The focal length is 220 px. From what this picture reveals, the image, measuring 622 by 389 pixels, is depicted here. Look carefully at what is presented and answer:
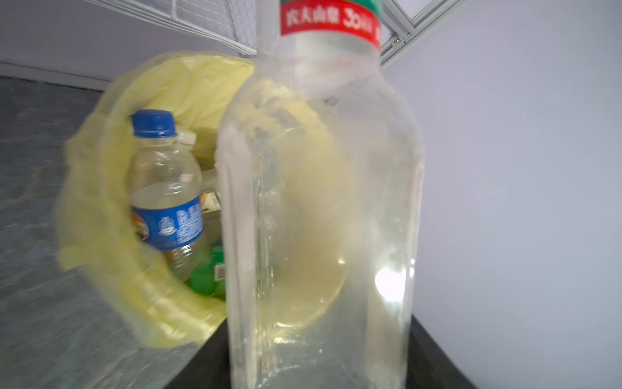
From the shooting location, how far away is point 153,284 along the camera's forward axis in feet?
0.435

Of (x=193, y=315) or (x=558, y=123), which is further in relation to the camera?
(x=558, y=123)

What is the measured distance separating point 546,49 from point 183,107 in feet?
2.147

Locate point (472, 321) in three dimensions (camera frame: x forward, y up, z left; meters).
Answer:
(0.562, -0.311, -0.405)

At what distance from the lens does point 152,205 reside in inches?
7.01

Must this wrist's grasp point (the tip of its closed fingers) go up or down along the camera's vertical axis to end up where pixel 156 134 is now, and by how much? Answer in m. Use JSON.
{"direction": "up", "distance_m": 0.095}

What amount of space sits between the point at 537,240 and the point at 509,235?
0.047m

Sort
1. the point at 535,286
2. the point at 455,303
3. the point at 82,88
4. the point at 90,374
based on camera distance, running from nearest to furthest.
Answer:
the point at 90,374 → the point at 82,88 → the point at 535,286 → the point at 455,303

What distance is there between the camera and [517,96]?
46.3cm

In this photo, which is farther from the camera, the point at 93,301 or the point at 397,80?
the point at 397,80

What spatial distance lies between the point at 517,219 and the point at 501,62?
1.061ft

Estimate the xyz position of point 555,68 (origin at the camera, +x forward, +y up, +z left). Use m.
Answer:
(0.425, 0.225, -0.469)

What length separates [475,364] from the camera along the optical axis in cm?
57.1

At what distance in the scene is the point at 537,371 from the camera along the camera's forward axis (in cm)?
49.7

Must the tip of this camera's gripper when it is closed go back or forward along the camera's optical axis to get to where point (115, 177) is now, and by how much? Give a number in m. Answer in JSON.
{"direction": "forward", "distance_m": 0.059}

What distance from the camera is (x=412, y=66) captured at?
579 mm

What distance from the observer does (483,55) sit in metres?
0.489

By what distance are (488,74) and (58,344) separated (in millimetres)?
862

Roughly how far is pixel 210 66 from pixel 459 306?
72.4 centimetres

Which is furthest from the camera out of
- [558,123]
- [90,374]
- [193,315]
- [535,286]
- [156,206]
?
[535,286]

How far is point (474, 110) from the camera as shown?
0.510 meters

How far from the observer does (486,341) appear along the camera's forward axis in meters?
0.550

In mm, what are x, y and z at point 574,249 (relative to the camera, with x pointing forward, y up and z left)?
(436, -108, -519)

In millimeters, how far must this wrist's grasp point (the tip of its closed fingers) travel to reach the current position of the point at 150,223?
162

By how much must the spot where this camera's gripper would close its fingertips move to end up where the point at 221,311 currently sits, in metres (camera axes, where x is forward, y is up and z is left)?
(0.064, -0.030, 0.067)

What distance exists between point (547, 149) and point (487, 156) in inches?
3.82
